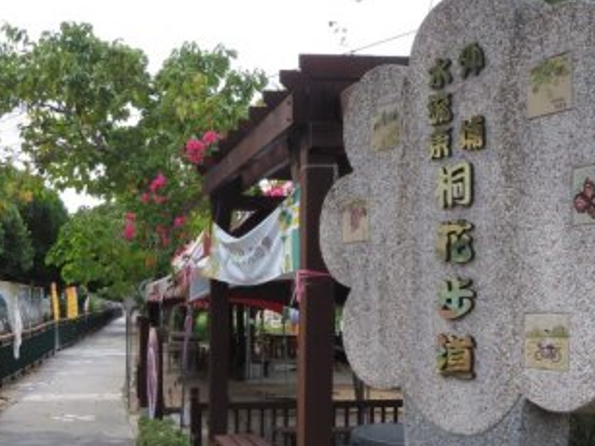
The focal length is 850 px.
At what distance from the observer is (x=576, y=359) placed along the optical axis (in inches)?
140

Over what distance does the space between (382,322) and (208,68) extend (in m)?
10.0

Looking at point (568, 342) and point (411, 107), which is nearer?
point (568, 342)

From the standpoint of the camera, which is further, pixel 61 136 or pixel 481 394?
pixel 61 136

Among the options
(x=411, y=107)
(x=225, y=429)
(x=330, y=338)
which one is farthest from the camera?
(x=225, y=429)

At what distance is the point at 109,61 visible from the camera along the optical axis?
1301cm

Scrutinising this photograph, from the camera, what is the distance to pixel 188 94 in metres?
13.0

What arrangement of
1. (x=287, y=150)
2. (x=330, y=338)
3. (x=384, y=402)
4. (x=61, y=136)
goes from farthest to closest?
1. (x=61, y=136)
2. (x=384, y=402)
3. (x=287, y=150)
4. (x=330, y=338)

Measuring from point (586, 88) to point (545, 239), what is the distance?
0.64 meters

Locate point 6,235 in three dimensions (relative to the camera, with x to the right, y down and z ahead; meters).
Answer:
(-13.59, 0.55, 38.91)

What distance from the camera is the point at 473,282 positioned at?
4.10 m

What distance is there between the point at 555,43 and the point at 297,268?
98.8 inches

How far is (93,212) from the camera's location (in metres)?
20.4

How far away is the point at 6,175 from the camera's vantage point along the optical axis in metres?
13.3

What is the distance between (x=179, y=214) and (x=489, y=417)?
10.6 meters

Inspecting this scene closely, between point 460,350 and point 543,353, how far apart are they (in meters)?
0.48

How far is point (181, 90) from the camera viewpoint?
13100 mm

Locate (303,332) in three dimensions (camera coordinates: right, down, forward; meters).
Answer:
(0.04, 0.72, 5.59)

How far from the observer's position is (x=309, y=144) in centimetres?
569

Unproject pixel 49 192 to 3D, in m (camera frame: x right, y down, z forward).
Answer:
(-4.36, -0.54, 14.75)

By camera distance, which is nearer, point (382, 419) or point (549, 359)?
point (549, 359)

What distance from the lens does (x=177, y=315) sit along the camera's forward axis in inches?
1158

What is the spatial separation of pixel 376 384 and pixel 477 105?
1.58m
